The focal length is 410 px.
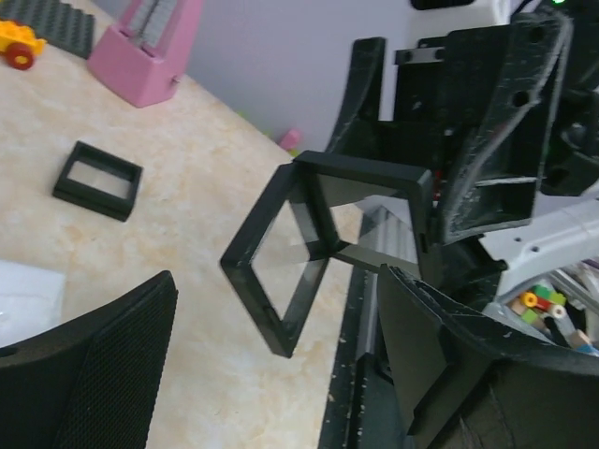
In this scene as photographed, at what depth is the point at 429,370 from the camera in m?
0.101

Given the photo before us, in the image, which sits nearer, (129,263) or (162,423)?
(162,423)

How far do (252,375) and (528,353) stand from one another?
1.029 feet

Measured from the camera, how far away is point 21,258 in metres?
0.297

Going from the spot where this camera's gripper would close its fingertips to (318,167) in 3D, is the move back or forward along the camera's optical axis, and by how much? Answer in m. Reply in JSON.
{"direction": "forward", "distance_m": 0.044}

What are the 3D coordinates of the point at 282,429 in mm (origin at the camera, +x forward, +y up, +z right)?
(336, -172, -15)

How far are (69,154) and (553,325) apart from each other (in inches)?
36.00

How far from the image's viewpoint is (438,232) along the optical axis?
0.175 metres

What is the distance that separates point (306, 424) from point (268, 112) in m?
0.572

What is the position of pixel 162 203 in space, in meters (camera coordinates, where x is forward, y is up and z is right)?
(0.435, 0.023, -0.150)

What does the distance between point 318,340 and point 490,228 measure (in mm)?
272

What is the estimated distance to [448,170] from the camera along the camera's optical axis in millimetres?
251

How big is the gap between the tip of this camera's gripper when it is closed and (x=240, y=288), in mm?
26

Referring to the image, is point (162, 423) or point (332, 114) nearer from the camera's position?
point (162, 423)

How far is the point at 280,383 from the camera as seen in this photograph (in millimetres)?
368

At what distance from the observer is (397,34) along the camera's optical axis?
665 millimetres

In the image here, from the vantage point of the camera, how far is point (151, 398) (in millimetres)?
114

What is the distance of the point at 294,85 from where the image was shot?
0.736m

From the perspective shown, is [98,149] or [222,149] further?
[222,149]

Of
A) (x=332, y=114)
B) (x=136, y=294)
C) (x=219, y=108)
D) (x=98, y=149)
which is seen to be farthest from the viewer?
(x=332, y=114)

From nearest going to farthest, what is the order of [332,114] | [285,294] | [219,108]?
[285,294] → [219,108] → [332,114]

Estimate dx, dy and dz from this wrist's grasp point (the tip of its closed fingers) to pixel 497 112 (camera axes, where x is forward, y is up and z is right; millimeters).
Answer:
(46, 72, 101)

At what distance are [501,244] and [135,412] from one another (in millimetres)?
443

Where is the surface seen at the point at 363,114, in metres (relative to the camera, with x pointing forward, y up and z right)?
(0.248, 0.067, 0.039)

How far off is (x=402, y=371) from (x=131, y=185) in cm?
35.5

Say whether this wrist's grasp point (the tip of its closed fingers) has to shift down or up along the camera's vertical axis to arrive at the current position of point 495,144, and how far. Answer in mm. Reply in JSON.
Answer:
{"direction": "up", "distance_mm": 56}

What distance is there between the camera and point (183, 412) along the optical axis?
0.296 meters
